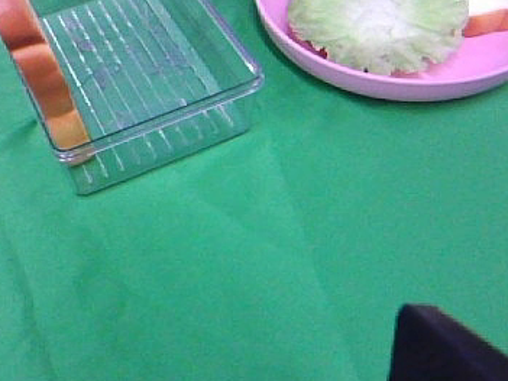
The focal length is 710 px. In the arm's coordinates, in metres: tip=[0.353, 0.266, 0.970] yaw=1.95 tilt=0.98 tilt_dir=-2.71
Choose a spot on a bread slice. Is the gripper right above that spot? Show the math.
Bread slice: at (495, 10)
Going straight down, the gripper lands: below the image
Error right in the image ≈ 0.203 m
Error up in the image ≈ 0.323 m
Image right, in the arm's axes = (cos(yaw), sin(yaw)) = (cos(1.95), sin(1.95)) = (-0.370, 0.929)
Image up, in the arm's axes = (-sin(yaw), cos(yaw)) = (-0.929, -0.370)
Move = error right * image right + error up * image up = 0.203 * (-0.370, 0.929) + 0.323 * (-0.929, -0.370) = (-0.375, 0.069) m
Goal = tip + move = (0.353, 0.266) + (-0.375, 0.069) = (-0.022, 0.335) m
Length of the move = sqrt((-0.375)^2 + 0.069^2) = 0.381 m
Lined up (within 0.02 m)? 0.381 >= 0.02, so no
